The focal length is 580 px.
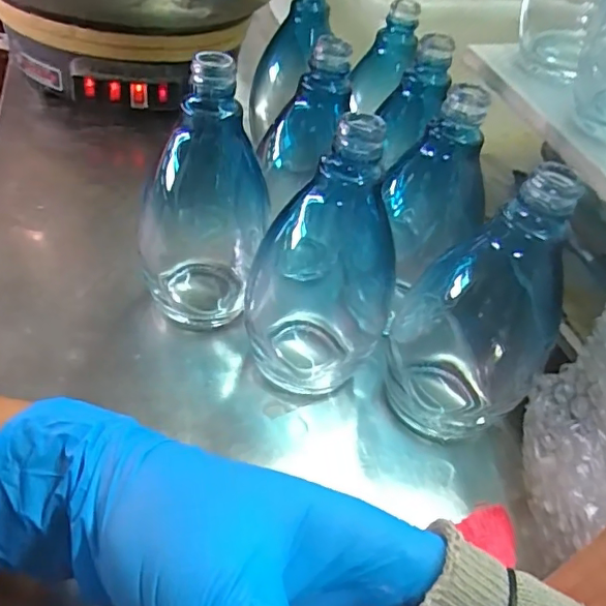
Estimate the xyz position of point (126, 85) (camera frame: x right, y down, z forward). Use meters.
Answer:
(-0.148, -0.182, 0.480)

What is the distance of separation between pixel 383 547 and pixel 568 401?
0.543ft

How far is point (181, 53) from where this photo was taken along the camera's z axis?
0.490 meters

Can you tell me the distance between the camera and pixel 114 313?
33.8 centimetres

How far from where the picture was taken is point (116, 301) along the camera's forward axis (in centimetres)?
34.5

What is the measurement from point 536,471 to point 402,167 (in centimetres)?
17.1

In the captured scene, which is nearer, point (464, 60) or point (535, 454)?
point (535, 454)

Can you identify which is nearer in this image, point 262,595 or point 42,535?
point 262,595

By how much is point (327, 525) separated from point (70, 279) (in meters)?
0.268

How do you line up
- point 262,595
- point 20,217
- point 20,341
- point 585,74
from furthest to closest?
point 20,217, point 585,74, point 20,341, point 262,595

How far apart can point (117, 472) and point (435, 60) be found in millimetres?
309

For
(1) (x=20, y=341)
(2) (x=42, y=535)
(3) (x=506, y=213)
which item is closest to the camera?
(2) (x=42, y=535)

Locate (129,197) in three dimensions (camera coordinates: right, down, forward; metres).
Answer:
(-0.131, -0.080, 0.430)

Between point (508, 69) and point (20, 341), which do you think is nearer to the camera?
point (20, 341)

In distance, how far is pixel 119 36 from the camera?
449 millimetres

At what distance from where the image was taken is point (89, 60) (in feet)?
1.513

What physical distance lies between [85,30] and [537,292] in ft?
1.271

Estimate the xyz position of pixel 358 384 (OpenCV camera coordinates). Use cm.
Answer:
(3.2, 4.8, 33.9)

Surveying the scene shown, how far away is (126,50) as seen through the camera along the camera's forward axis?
18.35 inches

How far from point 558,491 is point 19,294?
1.020ft

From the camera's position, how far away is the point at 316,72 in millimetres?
321

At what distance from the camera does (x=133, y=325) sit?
1.098ft

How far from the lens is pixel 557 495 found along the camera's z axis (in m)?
0.259
